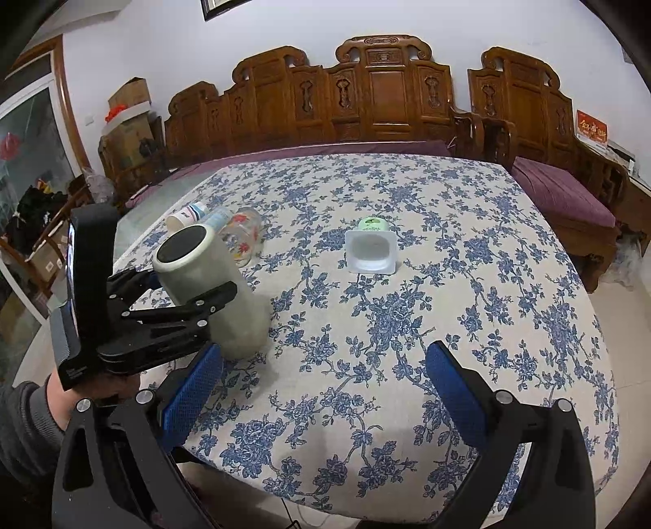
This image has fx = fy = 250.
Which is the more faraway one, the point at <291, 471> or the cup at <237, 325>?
cup at <237, 325>
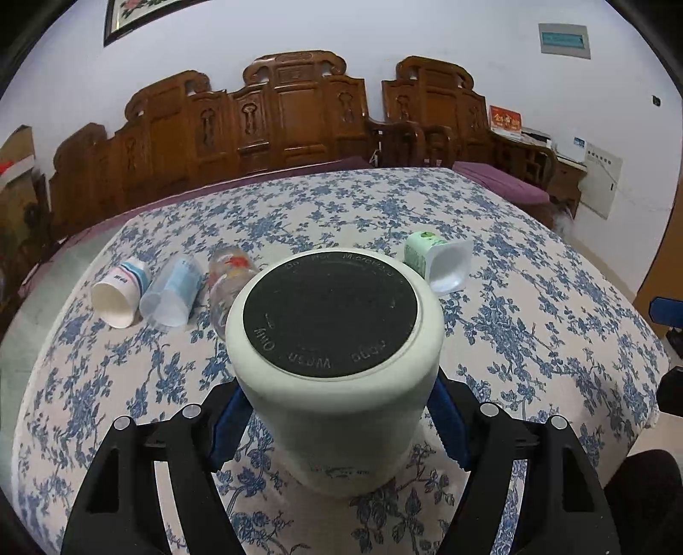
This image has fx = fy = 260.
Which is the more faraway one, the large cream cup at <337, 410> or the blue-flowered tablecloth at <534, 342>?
blue-flowered tablecloth
